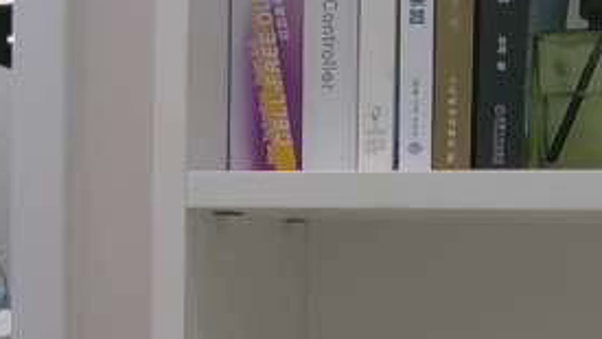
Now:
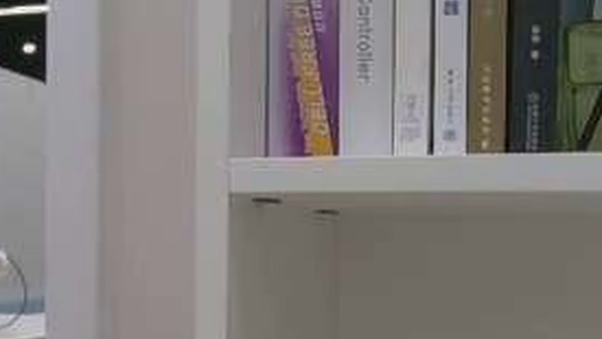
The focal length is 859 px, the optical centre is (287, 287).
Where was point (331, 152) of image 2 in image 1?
[294, 164]
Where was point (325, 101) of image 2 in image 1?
[288, 112]
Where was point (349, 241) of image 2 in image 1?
[318, 249]
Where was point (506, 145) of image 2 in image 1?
[472, 159]
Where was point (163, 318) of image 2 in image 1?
[130, 325]
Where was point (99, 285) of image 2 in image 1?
[65, 292]
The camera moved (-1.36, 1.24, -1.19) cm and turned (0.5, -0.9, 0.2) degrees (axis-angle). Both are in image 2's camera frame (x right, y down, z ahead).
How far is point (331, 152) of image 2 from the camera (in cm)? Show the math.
Same point in image 1: (294, 164)
Lens distortion: small
Without the rotation = (294, 164) rotated by (-0.5, 0.9, -0.2) degrees = (307, 172)
Disparity in x = 307 - 331 = -24 px
Pixels from centre = 307 - 287 = 20 px
Depth = (focal length * move right - pixels from centre * move ahead) / disparity = (859 * (-1.36) - 20 * (-1.19)) / (-24) = (-1168.24 - (-23.8)) / (-24) = -1144.44 / (-24) = 47.7 cm
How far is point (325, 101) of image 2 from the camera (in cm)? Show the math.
Same point in image 1: (288, 112)
Lens distortion: small
Without the rotation = (288, 112) rotated by (-0.5, 0.9, -0.2) degrees = (301, 120)
Disparity in x = 301 - 325 = -24 px
Pixels from centre = 301 - 287 = 14 px
Depth = (focal length * move right - pixels from centre * move ahead) / disparity = (859 * (-1.36) - 14 * (-1.19)) / (-24) = (-1168.24 - (-16.66)) / (-24) = -1151.58 / (-24) = 48.0 cm
